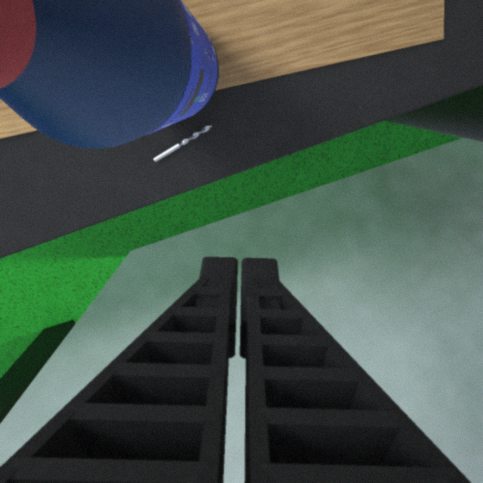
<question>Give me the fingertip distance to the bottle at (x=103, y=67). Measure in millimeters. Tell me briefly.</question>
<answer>67 mm.</answer>
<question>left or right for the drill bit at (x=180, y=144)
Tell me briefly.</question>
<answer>From what I can see, left.</answer>
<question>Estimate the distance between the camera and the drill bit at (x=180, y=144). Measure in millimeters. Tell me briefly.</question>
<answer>Roughly 278 mm from the viewpoint.</answer>
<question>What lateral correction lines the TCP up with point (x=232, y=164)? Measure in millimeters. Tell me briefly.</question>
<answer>Probably 9 mm left.</answer>
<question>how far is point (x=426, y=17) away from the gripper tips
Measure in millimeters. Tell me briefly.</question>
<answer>249 mm from the fingertips.</answer>
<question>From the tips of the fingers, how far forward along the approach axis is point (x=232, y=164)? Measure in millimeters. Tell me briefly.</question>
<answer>Something like 193 mm.</answer>
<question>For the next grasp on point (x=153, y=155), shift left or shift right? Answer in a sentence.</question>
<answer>I'd say left.</answer>
